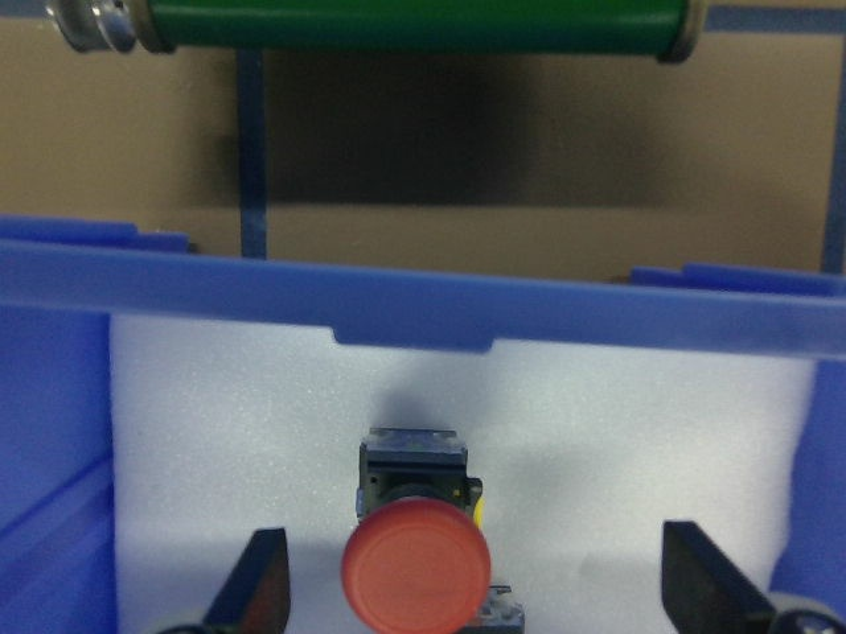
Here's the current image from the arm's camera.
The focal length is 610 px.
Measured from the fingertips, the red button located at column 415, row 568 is 2.1 cm away.
